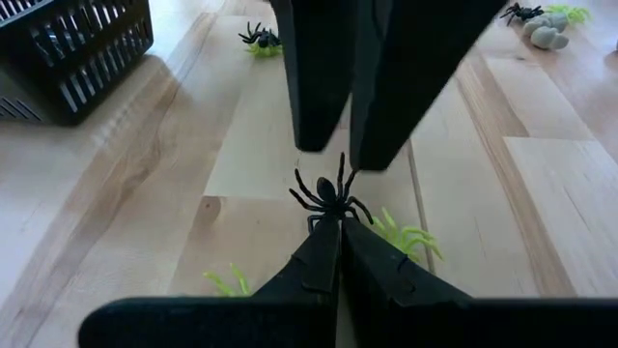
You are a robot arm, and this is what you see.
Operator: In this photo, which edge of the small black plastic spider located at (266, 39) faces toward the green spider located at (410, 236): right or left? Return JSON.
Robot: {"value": "right"}
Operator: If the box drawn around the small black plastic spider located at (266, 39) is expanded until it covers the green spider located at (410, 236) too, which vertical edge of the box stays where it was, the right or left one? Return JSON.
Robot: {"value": "left"}
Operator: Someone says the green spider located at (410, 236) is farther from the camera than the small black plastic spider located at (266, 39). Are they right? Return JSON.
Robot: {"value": "no"}
